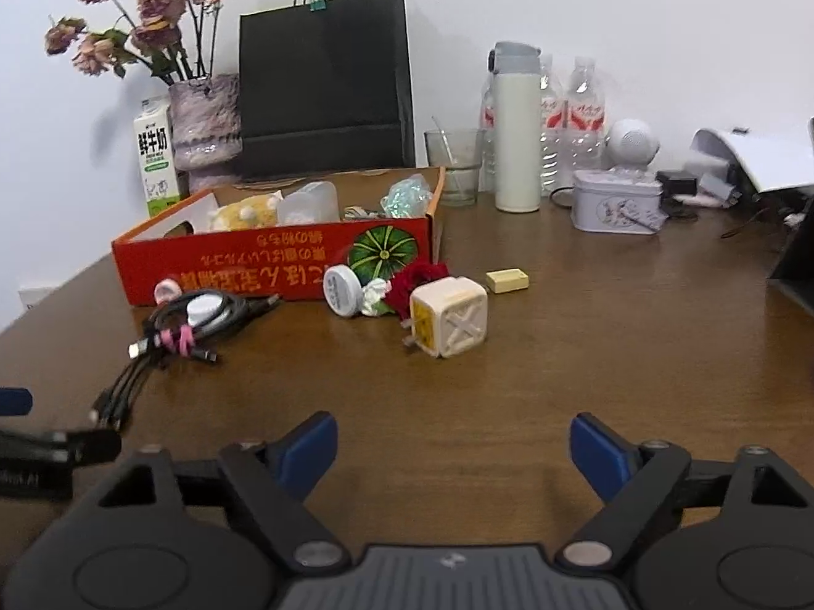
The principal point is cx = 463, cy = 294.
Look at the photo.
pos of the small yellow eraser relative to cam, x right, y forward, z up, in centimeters (4.1, 37.3, 2.3)
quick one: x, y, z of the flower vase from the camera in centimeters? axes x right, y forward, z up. (-37.9, 57.9, 27.0)
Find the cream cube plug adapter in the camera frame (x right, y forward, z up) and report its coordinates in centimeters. (-0.4, 28.4, -0.6)
